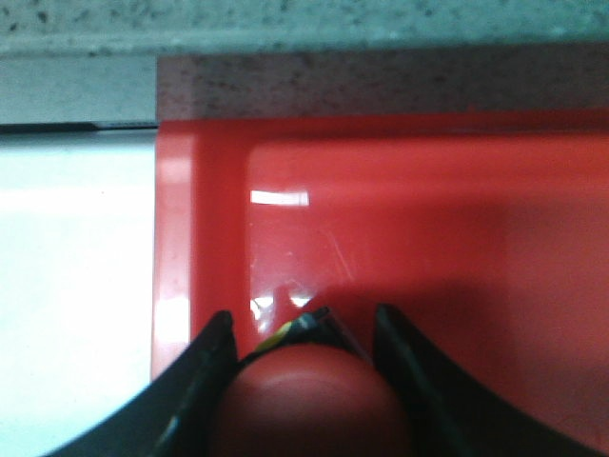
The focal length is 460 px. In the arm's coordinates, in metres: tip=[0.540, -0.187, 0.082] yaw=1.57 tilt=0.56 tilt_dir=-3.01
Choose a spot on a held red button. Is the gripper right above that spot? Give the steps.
Held red button: at (310, 405)
Spot straight below the gripper: (310, 345)
Offset right in the image ≈ 0.003 m
Offset up in the image ≈ -0.008 m
Image right, in the arm's axes = (cos(yaw), sin(yaw)) = (cos(1.57), sin(1.57)) = (0.001, 1.000)
Image up, in the arm's axes = (-sin(yaw), cos(yaw)) = (-1.000, 0.001)
Move = offset right × image right + offset up × image up = 0.003 × (0.001, 1.000) + (-0.008) × (-1.000, 0.001) = (0.008, 0.003) m
Goal = tip + move = (0.540, -0.187) + (0.008, 0.003) = (0.548, -0.184) m
Length of the move = √(0.008² + 0.003²) = 0.009 m
Lined up (within 0.02 m)? 0.009 < 0.02, so yes
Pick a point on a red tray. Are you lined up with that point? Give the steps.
Red tray: at (427, 210)
Spot straight below the gripper: (310, 345)
Offset right in the image ≈ 0.040 m
Offset up in the image ≈ 0.042 m
Image right, in the arm's axes = (cos(yaw), sin(yaw)) = (cos(1.57), sin(1.57)) = (0.001, 1.000)
Image up, in the arm's axes = (-sin(yaw), cos(yaw)) = (-1.000, 0.001)
Move = offset right × image right + offset up × image up = 0.040 × (0.001, 1.000) + 0.042 × (-1.000, 0.001) = (-0.042, 0.040) m
Goal = tip + move = (0.540, -0.187) + (-0.042, 0.040) = (0.498, -0.147) m
Length of the move = √((-0.042)² + 0.040²) = 0.058 m
Lined up (within 0.02 m)? 0.058 ≥ 0.02, so no
